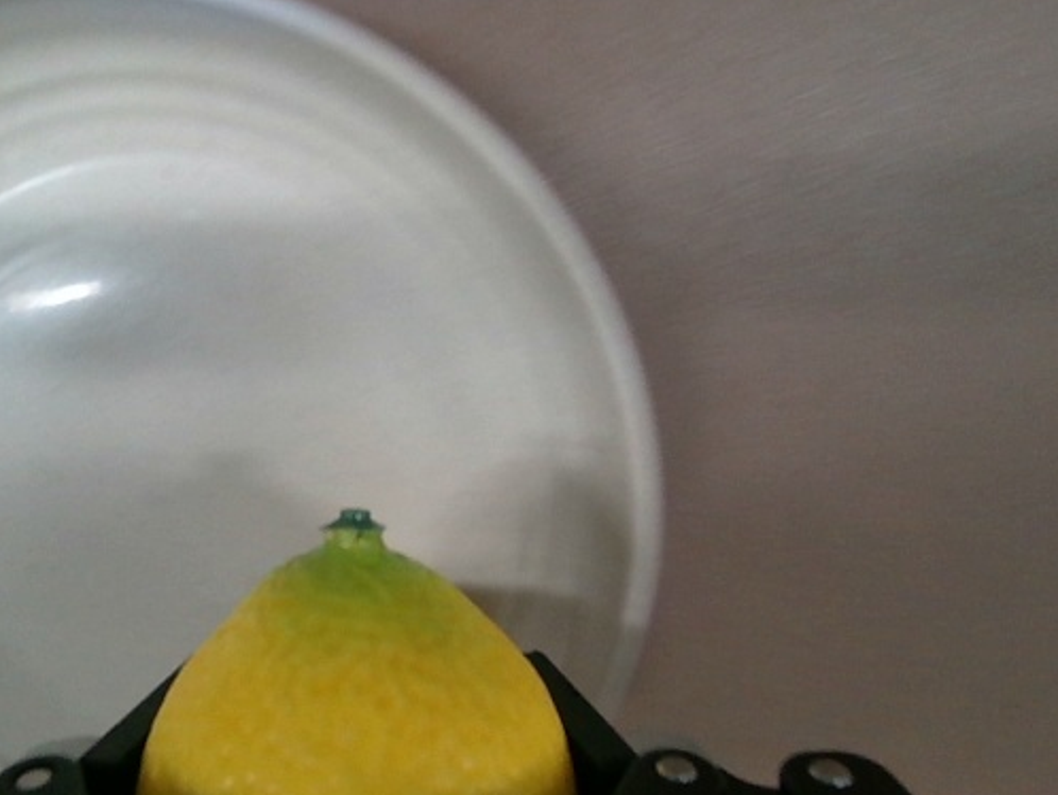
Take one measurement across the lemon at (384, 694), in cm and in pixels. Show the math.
Real span: about 5.1 cm
Edge pixels: (168, 694), (547, 694)
Span in pixels = 547 - 168 = 379 px
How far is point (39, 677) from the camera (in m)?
0.175
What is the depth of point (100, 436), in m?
0.166
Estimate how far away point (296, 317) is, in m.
0.160
